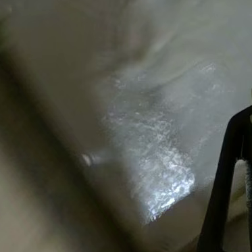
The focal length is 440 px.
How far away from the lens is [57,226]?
0.297 m

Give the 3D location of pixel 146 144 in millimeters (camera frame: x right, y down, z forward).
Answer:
(23, 20, 492)

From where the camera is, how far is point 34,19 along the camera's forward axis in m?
0.498

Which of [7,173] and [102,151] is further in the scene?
[102,151]

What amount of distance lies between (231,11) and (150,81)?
125 millimetres

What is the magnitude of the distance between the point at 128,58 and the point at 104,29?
0.134 ft

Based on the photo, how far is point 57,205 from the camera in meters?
0.322

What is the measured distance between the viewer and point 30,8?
499mm

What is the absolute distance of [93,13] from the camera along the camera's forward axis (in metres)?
0.502

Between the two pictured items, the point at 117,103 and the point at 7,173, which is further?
the point at 117,103

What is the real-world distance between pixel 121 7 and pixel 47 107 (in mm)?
137

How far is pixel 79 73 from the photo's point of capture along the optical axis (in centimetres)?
49.7

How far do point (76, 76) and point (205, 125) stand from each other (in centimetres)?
15.1

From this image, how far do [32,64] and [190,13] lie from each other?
0.591 ft

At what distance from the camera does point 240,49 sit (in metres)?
0.498

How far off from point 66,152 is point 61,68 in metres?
0.092

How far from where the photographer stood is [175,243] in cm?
48.3

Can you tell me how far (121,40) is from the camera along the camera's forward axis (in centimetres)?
50.0

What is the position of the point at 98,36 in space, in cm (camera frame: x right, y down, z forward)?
(-2.8, -9.8, 50.0)

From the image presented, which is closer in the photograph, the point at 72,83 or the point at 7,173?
the point at 7,173

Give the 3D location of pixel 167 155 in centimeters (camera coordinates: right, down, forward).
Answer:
(4.7, 3.3, 49.0)
